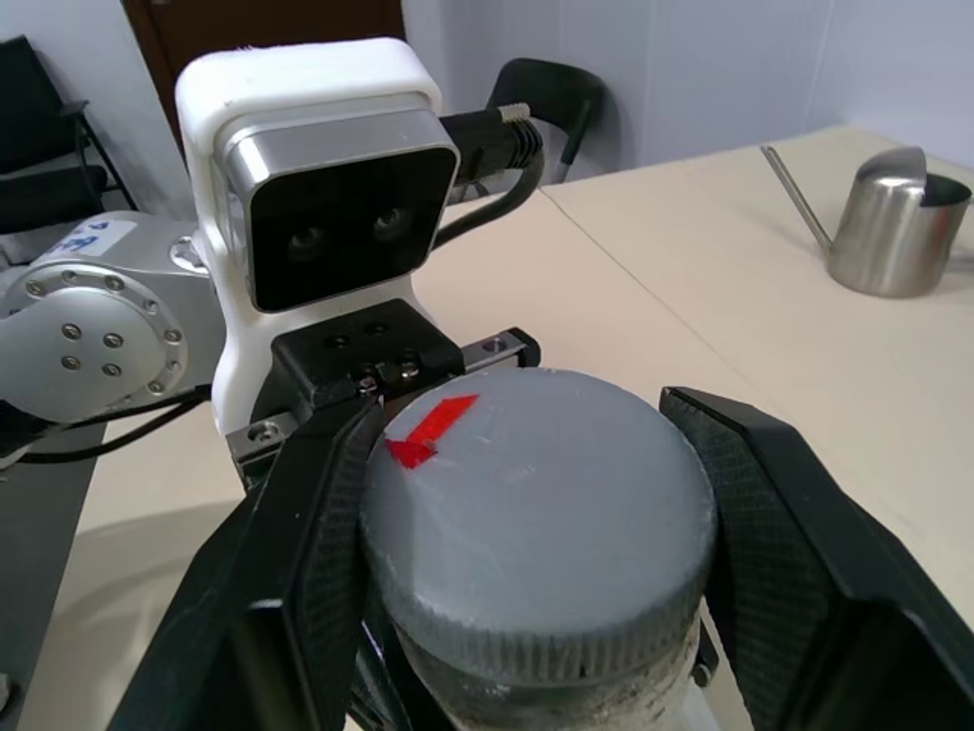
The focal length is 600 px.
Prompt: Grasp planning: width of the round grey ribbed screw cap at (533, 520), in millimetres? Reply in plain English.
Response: The real width of the round grey ribbed screw cap at (533, 520) is roughly 44 mm.

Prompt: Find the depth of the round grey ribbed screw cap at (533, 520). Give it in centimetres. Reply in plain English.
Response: Relative to the camera, the round grey ribbed screw cap at (533, 520) sits at a depth of 7.3 cm.

